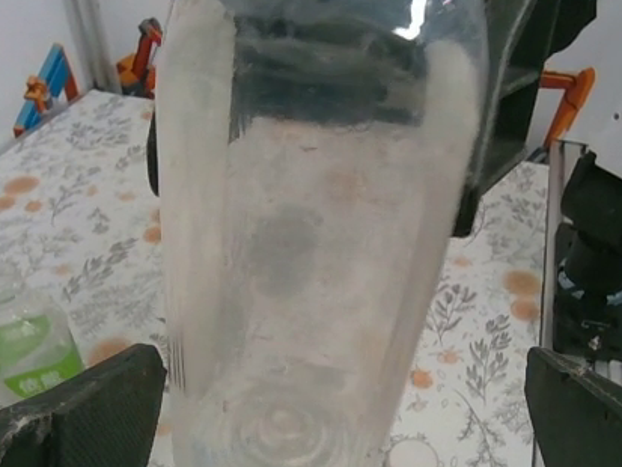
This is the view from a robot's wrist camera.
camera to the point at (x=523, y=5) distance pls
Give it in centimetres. around 13.4 centimetres
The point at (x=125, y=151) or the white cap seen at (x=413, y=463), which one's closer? the white cap seen at (x=413, y=463)
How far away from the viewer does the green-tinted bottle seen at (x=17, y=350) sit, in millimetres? around 391 millimetres
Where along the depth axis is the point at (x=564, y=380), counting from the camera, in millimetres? around 117 millimetres
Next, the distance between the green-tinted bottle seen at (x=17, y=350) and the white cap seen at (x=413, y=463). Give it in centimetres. around 29.5 centimetres
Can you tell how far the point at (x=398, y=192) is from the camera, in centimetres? around 11.4 centimetres
